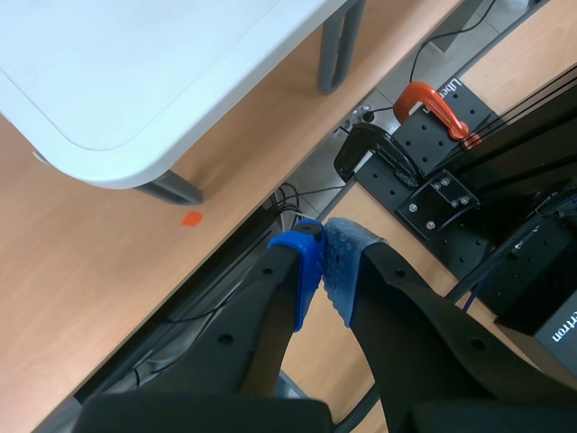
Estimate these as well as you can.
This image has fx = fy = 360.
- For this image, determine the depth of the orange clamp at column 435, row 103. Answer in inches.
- About 17.4 in from the camera.
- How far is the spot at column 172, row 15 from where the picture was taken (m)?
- That's 0.263 m.
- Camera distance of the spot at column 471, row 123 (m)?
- Close to 0.456 m.
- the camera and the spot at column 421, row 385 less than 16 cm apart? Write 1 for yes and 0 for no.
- 1
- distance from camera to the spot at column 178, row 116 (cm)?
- Maybe 25.9 cm.
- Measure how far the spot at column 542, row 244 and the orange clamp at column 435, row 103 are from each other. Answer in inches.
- My estimate is 8.7 in.
